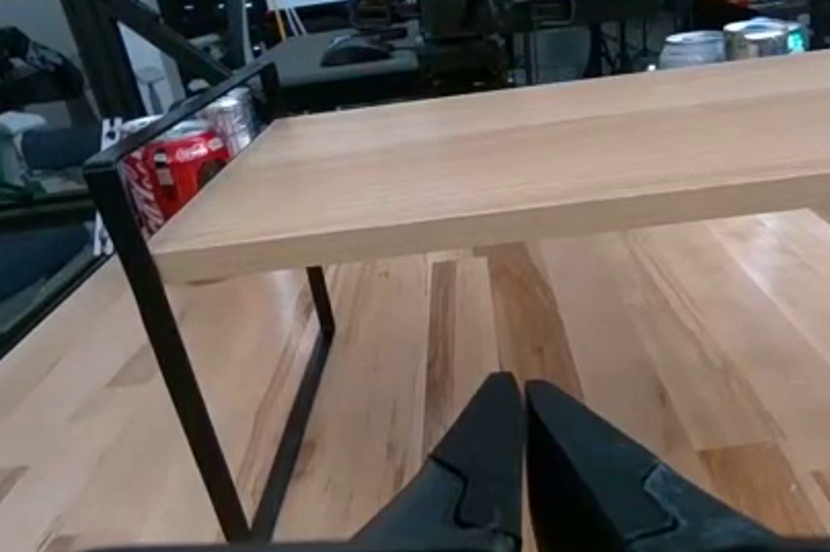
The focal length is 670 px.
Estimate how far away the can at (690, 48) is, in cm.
59.3
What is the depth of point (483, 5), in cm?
50.8
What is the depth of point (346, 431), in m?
0.37
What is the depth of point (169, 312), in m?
0.23
